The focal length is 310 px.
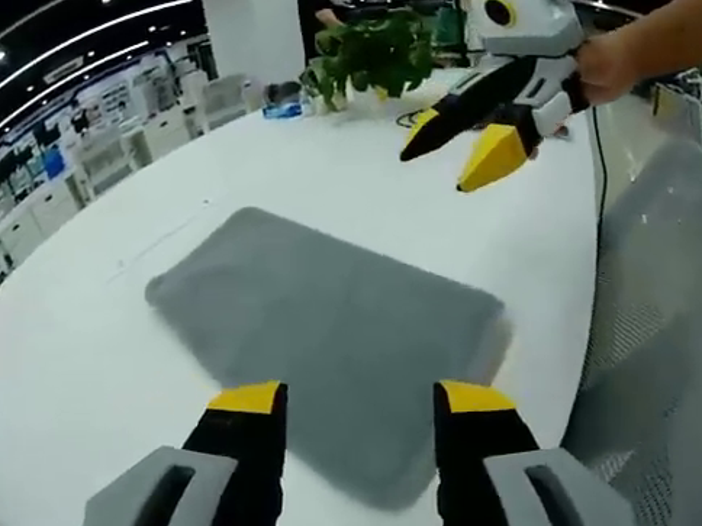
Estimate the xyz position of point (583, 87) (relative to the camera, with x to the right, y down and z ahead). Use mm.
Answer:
(198, -150, 175)

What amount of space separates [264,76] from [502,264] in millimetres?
3574

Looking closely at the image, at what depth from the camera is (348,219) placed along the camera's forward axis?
0.405 meters

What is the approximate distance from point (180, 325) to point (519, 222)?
42.4 cm

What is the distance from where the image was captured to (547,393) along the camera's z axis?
0.614 feet

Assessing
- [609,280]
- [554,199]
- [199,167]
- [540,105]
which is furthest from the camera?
[199,167]

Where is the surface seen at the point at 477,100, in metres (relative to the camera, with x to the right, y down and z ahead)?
(0.100, -0.130, 0.207)

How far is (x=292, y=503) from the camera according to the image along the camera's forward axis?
162 mm

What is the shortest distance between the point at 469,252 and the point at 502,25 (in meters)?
0.235

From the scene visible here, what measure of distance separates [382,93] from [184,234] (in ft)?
1.921

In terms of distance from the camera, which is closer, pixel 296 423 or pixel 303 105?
pixel 296 423

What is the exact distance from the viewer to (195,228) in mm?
460

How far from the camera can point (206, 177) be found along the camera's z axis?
62.7cm

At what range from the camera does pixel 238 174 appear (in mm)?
598

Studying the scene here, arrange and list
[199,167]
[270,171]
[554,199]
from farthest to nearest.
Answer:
1. [199,167]
2. [270,171]
3. [554,199]

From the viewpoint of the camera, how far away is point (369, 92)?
72.5 centimetres

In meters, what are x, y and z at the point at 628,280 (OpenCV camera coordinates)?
(0.264, 0.022, 0.204)

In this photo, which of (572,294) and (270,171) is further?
(270,171)

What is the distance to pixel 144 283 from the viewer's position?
37.2 centimetres

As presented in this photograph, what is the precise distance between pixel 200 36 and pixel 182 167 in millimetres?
5606

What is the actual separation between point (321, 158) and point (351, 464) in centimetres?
53.6

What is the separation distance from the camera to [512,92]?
204mm

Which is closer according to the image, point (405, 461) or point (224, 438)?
point (224, 438)
